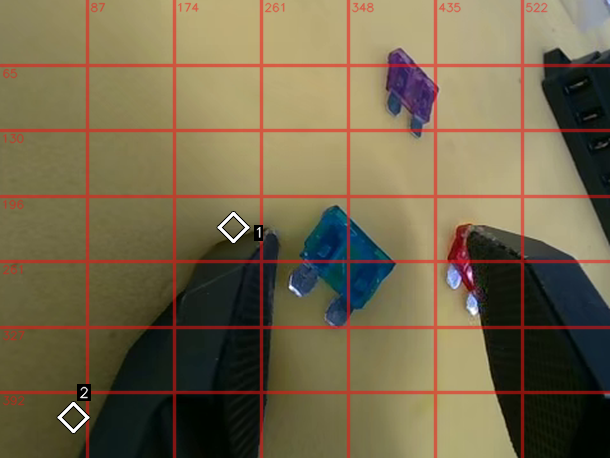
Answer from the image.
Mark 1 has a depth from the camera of 88 mm.
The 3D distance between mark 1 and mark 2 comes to 36 mm.
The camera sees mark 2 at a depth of 70 mm.
